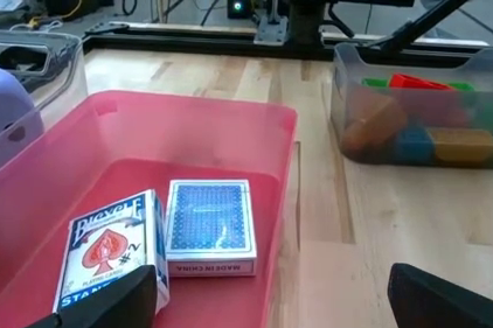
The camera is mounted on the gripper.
Input: Is the breadth of the blue card deck at <212, 250> smaller than 2 inches? Write 1 for yes and 0 for no.
Output: 0
Input: Looking at this photo, what's the depth of the blue card deck at <212, 250>? A rough figure will do.
Output: Approx. 10 inches.
